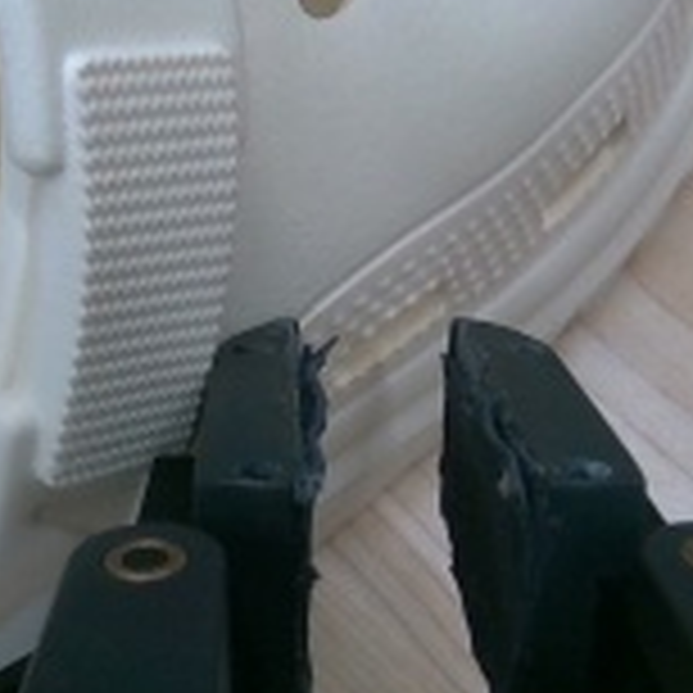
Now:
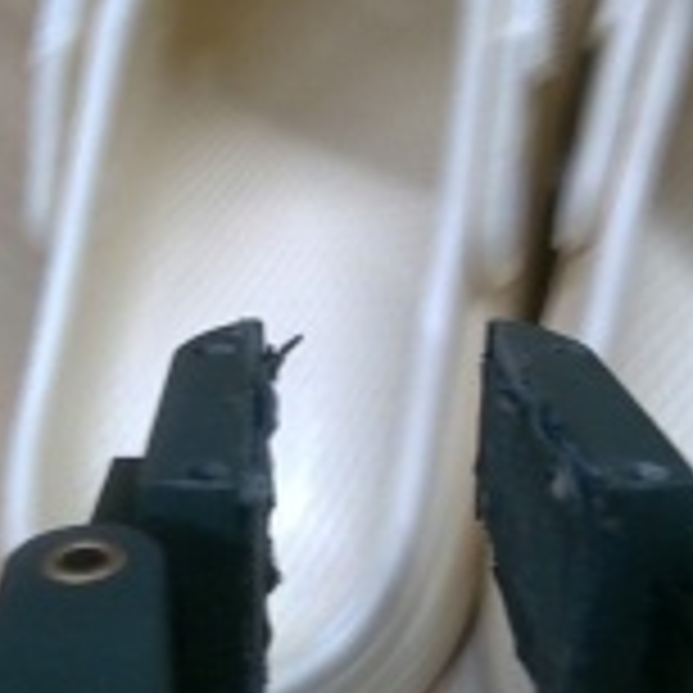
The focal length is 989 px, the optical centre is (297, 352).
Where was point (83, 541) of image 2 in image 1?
on the gripper
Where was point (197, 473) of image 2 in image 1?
on the gripper
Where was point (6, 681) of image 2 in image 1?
on the gripper
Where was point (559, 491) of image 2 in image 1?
on the gripper
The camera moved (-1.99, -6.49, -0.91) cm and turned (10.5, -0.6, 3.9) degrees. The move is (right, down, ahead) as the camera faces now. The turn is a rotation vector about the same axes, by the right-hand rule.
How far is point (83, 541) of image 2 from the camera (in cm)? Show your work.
Match in image 1: it moves with the camera, so can't triangulate
Estimated depth: about 7.3 cm
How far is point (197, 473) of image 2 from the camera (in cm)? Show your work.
Match in image 1: it moves with the camera, so can't triangulate
Estimated depth: about 7.7 cm
